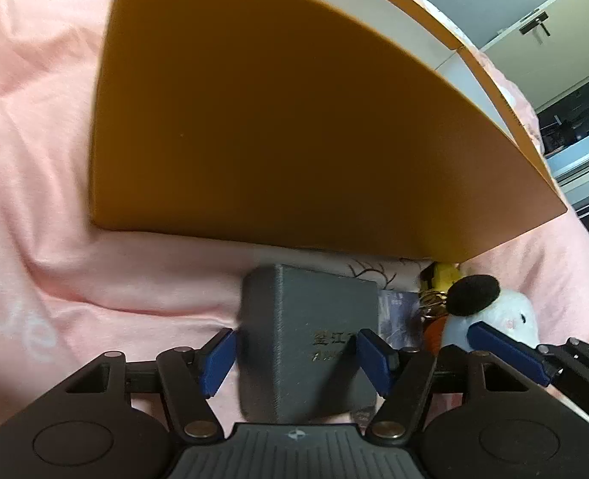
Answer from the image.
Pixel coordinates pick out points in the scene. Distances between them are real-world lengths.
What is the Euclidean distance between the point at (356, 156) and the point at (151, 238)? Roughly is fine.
4 in
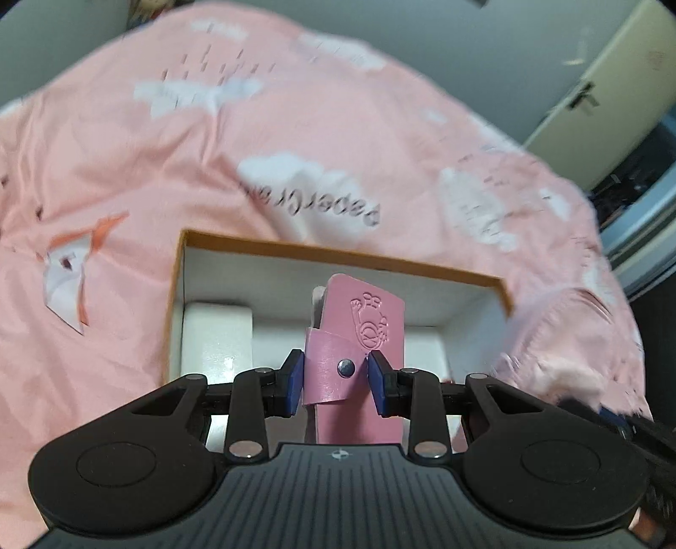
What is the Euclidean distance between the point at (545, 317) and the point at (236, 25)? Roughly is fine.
36 in
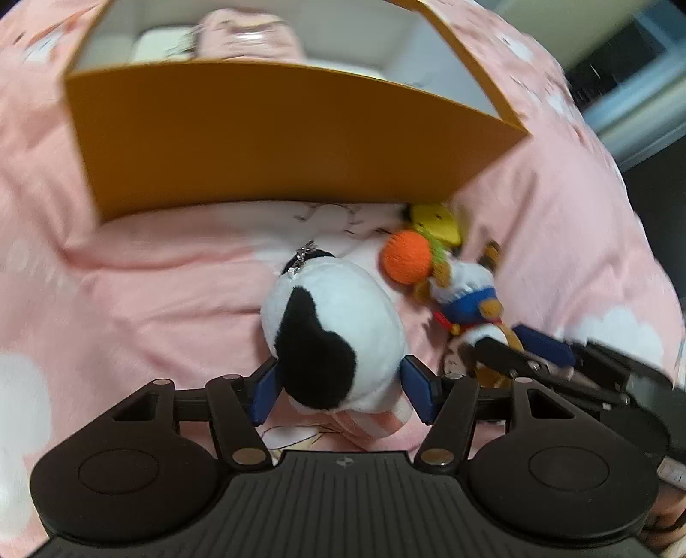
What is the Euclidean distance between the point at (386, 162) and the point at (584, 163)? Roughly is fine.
10 in
